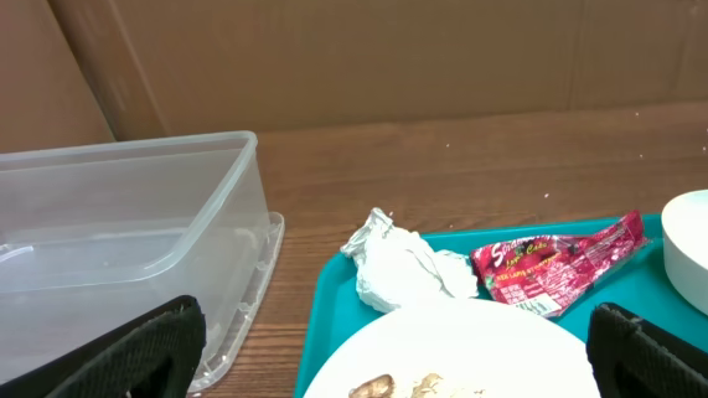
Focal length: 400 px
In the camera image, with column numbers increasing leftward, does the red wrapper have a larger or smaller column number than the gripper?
smaller
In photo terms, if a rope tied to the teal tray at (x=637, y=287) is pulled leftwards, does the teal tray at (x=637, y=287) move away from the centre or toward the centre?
toward the centre
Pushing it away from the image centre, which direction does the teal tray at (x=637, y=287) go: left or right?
right
